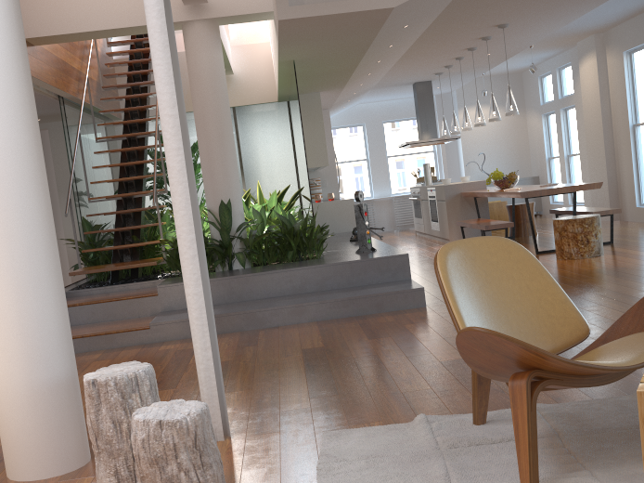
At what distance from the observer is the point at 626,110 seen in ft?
37.2

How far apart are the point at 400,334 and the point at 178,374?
56.0 inches

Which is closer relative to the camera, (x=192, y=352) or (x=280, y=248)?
(x=192, y=352)

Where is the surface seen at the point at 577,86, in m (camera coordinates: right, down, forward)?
(4.04, -2.44, 13.03)

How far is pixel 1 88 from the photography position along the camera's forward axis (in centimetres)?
314

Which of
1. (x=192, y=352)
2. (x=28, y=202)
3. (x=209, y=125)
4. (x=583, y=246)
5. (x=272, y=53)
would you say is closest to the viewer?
(x=28, y=202)

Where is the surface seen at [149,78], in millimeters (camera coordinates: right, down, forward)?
(-2144, -2027, 10370)

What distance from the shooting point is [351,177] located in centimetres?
1632

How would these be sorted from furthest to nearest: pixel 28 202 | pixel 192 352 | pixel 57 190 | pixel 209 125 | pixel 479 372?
pixel 57 190, pixel 209 125, pixel 192 352, pixel 28 202, pixel 479 372

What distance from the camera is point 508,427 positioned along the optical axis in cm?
310

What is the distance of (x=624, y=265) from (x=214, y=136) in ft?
12.4

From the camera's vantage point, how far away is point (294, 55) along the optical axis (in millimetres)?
7841

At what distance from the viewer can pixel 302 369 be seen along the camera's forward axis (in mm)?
4611

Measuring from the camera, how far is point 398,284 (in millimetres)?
6607

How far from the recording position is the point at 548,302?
9.89ft

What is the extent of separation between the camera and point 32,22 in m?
7.17

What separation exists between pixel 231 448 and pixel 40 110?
7.82 metres

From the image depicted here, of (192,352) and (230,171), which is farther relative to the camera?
(230,171)

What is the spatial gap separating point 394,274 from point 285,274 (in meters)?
0.91

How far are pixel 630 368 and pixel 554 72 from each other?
1239cm

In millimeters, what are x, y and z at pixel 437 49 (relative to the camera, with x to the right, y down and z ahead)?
(1441, -2385, 10310)

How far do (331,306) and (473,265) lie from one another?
10.7 feet

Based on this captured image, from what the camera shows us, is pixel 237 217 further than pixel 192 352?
Yes
